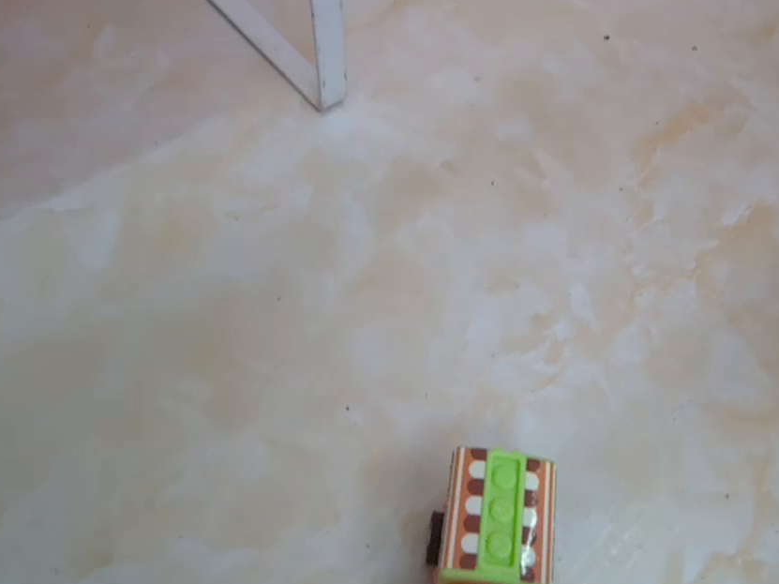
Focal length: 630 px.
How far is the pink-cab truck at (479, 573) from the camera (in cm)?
13.8
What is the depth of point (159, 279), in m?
0.201
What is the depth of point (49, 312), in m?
0.191
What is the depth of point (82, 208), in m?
0.210
